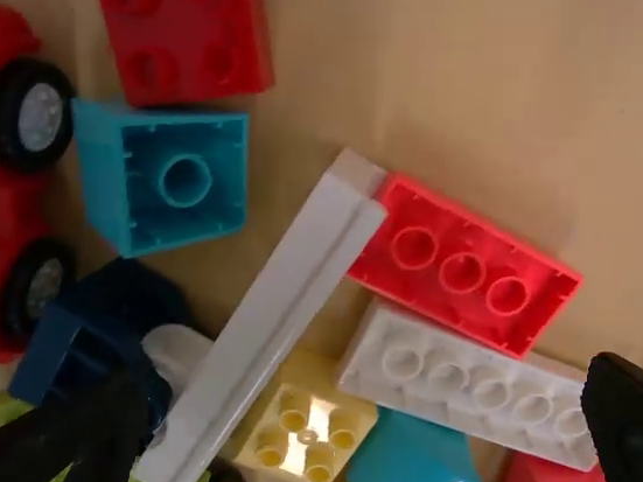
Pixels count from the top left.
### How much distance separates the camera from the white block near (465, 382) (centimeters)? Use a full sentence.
From where the picture was taken, the white block near (465, 382) is about 14.0 cm away.

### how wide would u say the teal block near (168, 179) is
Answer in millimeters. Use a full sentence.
The true width of the teal block near (168, 179) is 40 mm.

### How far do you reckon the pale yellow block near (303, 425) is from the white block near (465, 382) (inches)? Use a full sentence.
distance from the pale yellow block near (303, 425) to the white block near (465, 382) is roughly 2.0 in

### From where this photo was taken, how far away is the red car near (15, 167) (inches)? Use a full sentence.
The red car near (15, 167) appears at a camera distance of 4.2 in.

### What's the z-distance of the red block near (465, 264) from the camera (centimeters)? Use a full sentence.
Relative to the camera, the red block near (465, 264) sits at a depth of 13.1 cm.

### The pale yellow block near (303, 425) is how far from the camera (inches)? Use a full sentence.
From the lens, the pale yellow block near (303, 425) is about 5.4 in away.

